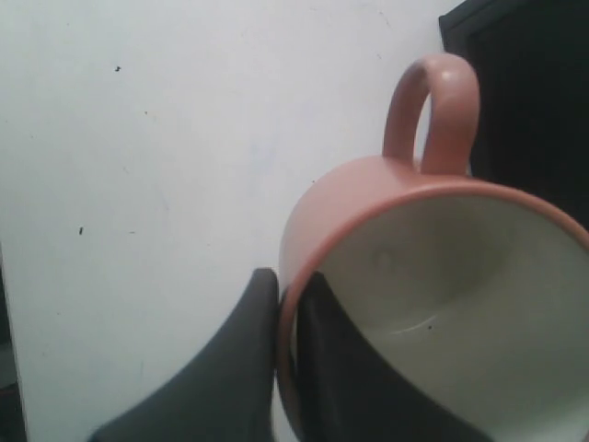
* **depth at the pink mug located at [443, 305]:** 158 millimetres
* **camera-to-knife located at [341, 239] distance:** knife not visible
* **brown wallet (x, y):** brown wallet not found
